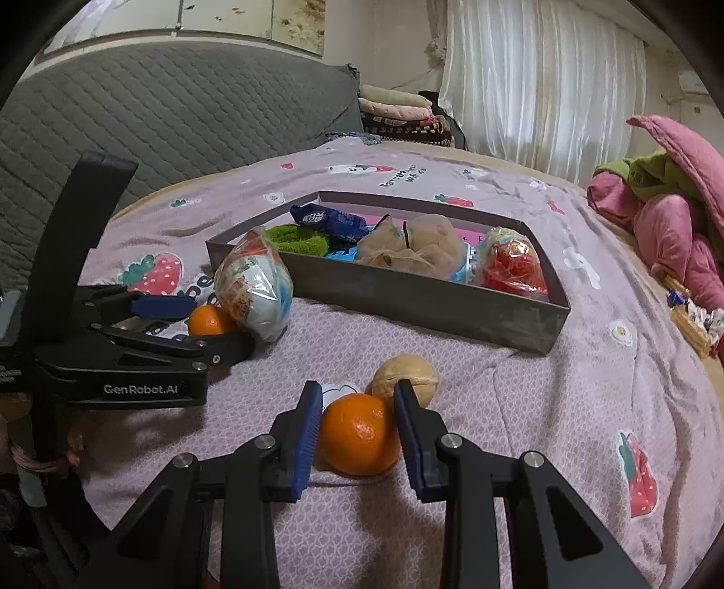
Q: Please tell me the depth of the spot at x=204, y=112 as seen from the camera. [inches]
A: roughly 24.1 inches
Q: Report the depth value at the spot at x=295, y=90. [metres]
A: roughly 0.960 metres
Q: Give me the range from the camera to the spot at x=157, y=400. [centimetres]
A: roughly 9.3 centimetres
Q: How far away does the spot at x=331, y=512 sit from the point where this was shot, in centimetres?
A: roughly 9.5 centimetres
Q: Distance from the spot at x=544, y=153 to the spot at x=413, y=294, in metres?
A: roughly 2.838 metres
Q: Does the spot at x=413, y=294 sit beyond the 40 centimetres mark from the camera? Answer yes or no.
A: no
